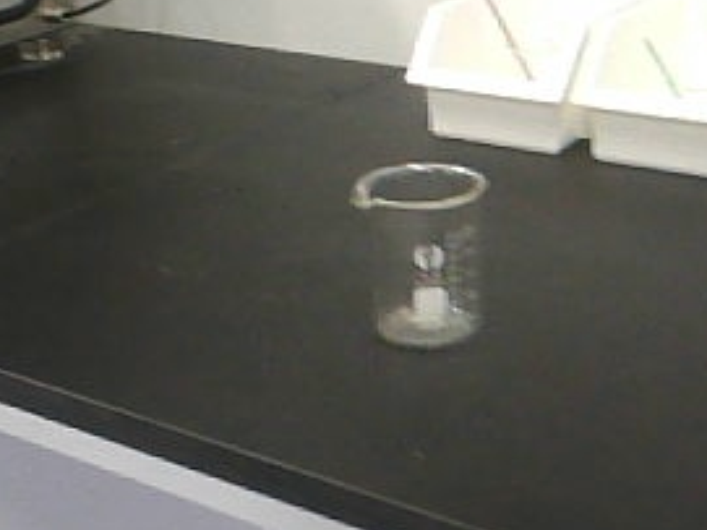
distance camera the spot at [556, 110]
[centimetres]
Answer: approximately 109.7 centimetres
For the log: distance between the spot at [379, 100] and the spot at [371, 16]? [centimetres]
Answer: approximately 16.2 centimetres
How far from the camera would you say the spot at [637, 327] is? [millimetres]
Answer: approximately 793 millimetres
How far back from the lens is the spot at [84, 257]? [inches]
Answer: approximately 37.4 inches
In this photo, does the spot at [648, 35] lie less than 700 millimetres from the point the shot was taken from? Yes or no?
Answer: no
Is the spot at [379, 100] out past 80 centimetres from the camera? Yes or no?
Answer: yes
